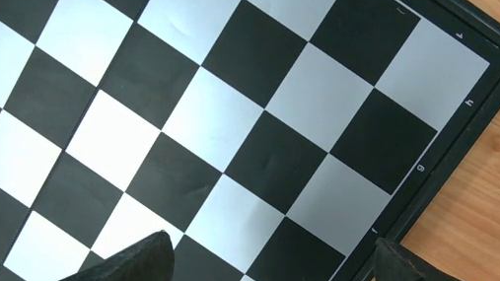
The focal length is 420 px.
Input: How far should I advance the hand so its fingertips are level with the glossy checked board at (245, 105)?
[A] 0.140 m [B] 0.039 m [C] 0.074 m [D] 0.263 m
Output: C
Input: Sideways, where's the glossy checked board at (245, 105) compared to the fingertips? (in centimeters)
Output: Left: 1.4 cm.
